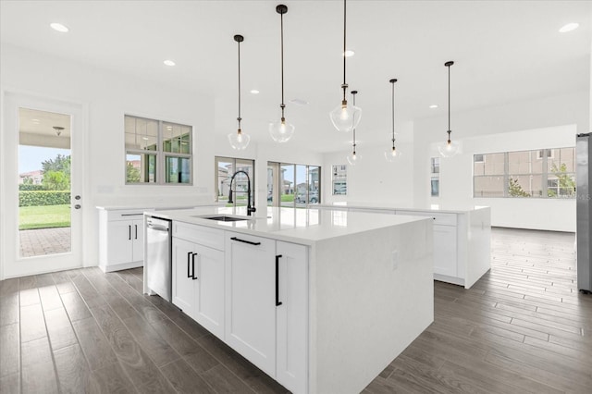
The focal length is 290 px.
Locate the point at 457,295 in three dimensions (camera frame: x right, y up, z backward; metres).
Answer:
(1.66, -1.01, -2.95)

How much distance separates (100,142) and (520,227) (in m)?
9.96

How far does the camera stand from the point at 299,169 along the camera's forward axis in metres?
11.5

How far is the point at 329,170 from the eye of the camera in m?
12.2

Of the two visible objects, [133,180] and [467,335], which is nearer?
[467,335]

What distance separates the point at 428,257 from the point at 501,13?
95.3 inches

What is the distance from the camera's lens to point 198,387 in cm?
158

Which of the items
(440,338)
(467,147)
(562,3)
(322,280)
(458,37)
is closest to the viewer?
(322,280)

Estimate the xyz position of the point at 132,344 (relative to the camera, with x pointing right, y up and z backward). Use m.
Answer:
(-1.13, -1.03, -2.00)

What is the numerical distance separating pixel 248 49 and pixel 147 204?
2.70m

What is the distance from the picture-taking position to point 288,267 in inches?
55.6

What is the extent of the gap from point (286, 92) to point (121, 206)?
10.1ft

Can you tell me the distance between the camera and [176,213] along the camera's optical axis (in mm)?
2588

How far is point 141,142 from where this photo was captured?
4520 mm

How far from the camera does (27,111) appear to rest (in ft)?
11.8

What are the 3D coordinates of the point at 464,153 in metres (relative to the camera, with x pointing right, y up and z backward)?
(5.17, 1.35, -8.82)

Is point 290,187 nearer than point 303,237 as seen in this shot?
No

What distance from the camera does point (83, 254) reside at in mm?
3965

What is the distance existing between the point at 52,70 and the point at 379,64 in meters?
4.22

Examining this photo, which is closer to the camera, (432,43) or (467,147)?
(432,43)

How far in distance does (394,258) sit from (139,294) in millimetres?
2573

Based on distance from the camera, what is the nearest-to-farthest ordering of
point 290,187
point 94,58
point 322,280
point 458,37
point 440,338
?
point 322,280 → point 440,338 → point 458,37 → point 94,58 → point 290,187

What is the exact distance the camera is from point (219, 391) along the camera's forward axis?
155 cm
